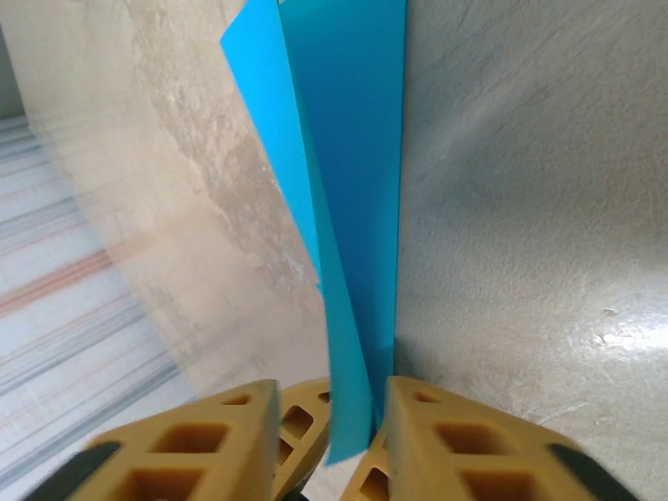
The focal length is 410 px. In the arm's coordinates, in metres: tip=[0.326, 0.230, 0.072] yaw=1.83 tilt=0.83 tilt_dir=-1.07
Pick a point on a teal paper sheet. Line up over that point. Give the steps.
Teal paper sheet: at (316, 65)
Where the gripper would land: (475, 278)
Gap right in the image ≈ -0.049 m
Gap up in the image ≈ 0.056 m
Image right, in the arm's axes = (cos(yaw), sin(yaw)) = (cos(1.83), sin(1.83)) = (-0.256, 0.967)
Image up, in the arm's axes = (-sin(yaw), cos(yaw)) = (-0.967, -0.256)
Move = gap right × image right + gap up × image up = -0.049 × (-0.256, 0.967) + 0.056 × (-0.967, -0.256) = (-0.042, -0.062) m
Goal = tip + move = (0.326, 0.230) + (-0.042, -0.062) = (0.284, 0.168) m
Length of the move = √((-0.042)² + (-0.062)²) = 0.075 m
Already lined up (within 0.02 m)? 0.075 ≥ 0.02, so no
